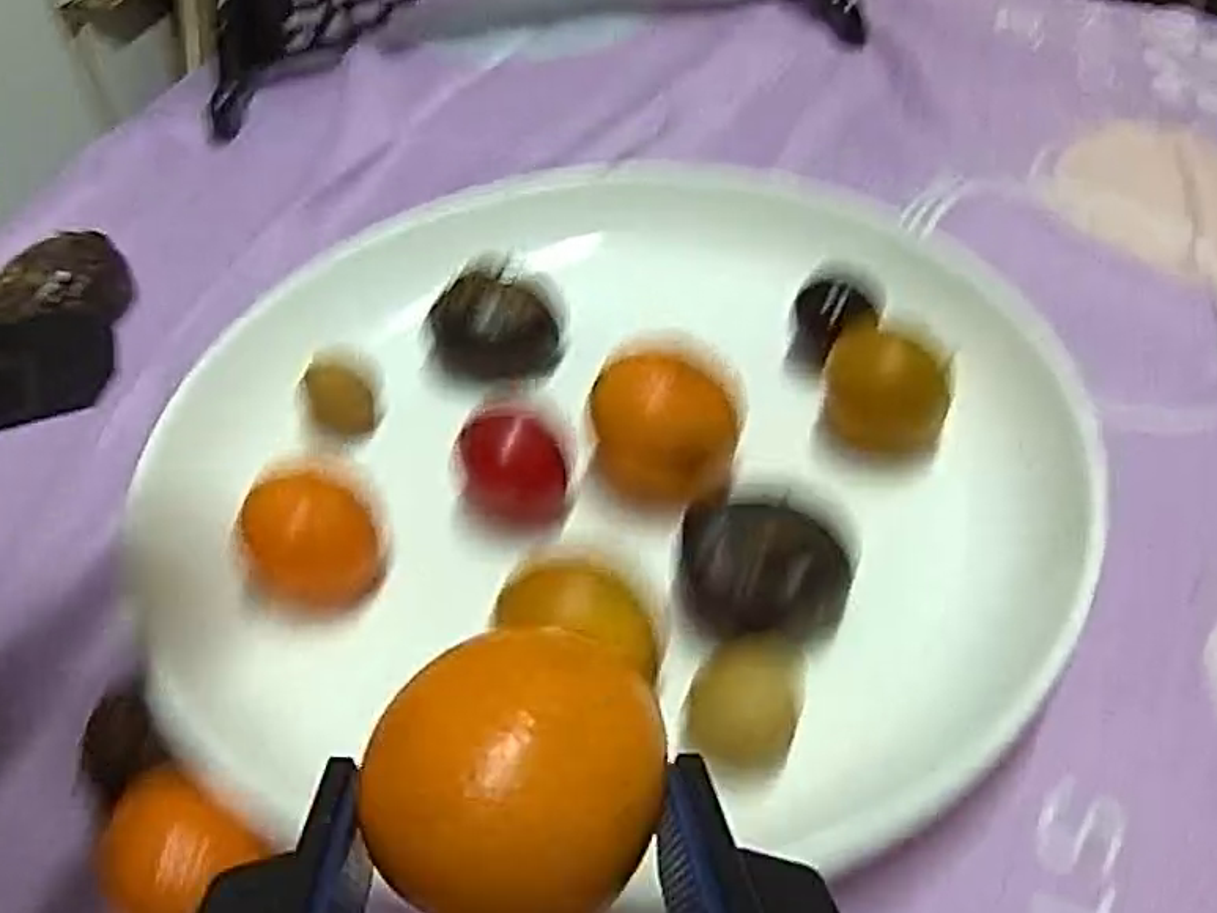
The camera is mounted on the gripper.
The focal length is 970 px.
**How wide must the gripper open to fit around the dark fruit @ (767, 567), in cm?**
The dark fruit @ (767, 567): about 3.9 centimeters.

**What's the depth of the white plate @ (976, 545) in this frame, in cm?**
The white plate @ (976, 545) sits about 22.4 centimeters away.

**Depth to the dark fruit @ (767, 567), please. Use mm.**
It's about 207 millimeters away.

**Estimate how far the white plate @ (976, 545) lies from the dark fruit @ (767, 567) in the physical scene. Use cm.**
6.3 centimeters or so.

